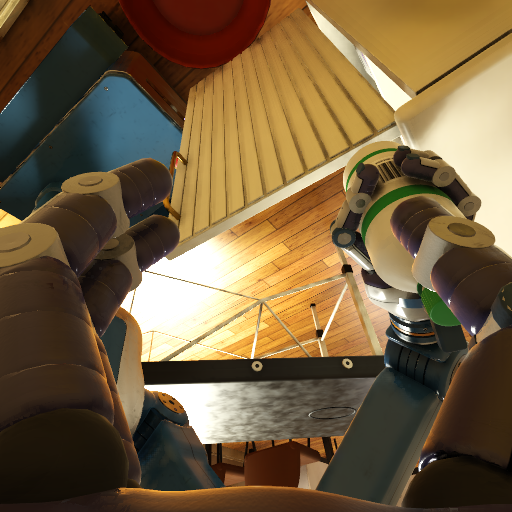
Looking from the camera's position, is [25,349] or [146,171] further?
[146,171]

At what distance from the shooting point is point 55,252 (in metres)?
0.073

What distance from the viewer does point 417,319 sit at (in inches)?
12.36

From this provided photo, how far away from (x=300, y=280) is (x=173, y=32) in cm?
117.3

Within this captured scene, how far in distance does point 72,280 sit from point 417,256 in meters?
0.100

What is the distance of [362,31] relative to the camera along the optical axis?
0.483 m

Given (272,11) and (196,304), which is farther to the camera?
(196,304)

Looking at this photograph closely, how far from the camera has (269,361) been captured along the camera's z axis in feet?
3.307

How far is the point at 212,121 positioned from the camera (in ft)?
2.224

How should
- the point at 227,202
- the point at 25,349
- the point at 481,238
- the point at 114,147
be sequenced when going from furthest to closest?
the point at 114,147
the point at 227,202
the point at 481,238
the point at 25,349

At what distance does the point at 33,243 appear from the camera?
2.83 inches

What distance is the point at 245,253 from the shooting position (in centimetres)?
153.0

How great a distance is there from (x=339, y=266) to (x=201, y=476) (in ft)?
4.276

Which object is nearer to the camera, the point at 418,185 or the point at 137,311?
the point at 418,185

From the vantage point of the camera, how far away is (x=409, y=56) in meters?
0.376

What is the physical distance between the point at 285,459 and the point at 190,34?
2396 mm

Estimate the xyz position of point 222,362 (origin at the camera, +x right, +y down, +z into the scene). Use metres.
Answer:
(-0.100, 0.317, 0.991)

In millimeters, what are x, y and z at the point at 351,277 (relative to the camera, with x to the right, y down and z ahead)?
(382, 86, 1332)

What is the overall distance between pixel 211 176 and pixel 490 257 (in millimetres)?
483

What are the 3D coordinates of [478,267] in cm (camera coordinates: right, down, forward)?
(5.9, 0.3, 8.8)

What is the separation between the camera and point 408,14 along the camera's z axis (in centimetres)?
42.8

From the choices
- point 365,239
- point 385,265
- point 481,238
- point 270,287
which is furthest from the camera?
point 270,287

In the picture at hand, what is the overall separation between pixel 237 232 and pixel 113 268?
4.378 feet
